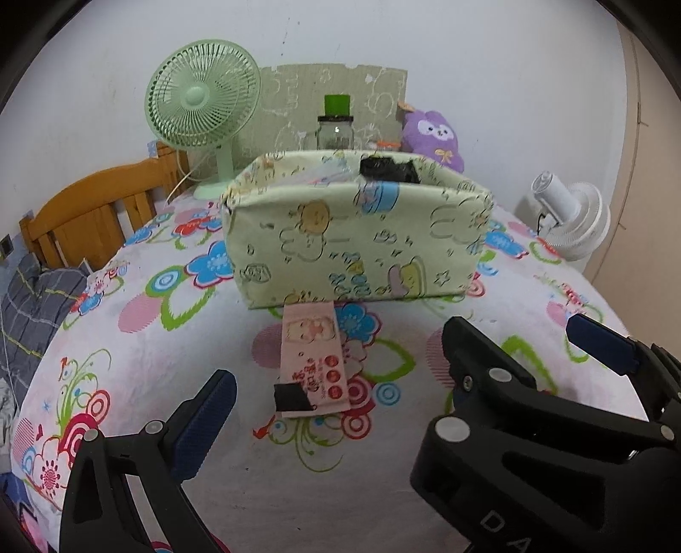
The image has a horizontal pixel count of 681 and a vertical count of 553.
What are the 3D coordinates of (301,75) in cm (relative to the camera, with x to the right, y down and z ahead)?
(-9.8, -51.9, 44.0)

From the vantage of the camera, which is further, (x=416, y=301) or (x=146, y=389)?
(x=416, y=301)

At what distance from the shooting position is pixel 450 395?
0.488 ft

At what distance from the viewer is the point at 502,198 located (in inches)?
27.18

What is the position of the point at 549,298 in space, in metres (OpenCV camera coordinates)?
(0.227, 0.001, 0.223)

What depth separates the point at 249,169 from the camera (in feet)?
0.652

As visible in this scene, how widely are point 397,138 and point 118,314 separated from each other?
67.4 cm

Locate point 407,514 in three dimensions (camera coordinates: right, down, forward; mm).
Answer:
(32, 108, 94)

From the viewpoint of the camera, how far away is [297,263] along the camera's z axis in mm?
178

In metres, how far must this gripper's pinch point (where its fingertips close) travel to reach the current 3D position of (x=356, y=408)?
0.034

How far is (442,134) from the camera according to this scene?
0.477 m

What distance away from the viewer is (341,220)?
0.162 meters

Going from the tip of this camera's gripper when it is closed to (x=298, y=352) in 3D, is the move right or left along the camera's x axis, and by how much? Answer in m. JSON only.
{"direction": "left", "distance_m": 0.028}

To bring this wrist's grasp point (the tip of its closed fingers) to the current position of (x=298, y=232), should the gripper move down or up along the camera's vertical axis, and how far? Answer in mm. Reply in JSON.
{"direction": "up", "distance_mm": 77}

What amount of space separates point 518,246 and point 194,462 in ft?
1.348

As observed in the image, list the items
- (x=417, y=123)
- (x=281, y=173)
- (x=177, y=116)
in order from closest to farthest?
(x=281, y=173), (x=177, y=116), (x=417, y=123)

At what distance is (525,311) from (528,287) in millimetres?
48

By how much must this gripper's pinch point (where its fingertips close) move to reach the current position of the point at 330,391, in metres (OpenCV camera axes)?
(-0.007, 0.019, 0.015)

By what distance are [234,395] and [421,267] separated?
0.155 metres

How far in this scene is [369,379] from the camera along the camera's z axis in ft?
0.526

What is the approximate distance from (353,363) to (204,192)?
18.72 inches

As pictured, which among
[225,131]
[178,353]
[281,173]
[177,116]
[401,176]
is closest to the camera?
[178,353]

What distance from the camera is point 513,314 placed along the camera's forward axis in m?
0.205

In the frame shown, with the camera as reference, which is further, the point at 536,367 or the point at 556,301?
the point at 556,301

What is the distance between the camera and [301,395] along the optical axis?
0.470 ft

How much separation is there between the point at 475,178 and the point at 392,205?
674 millimetres

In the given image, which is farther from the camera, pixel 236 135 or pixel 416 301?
pixel 236 135
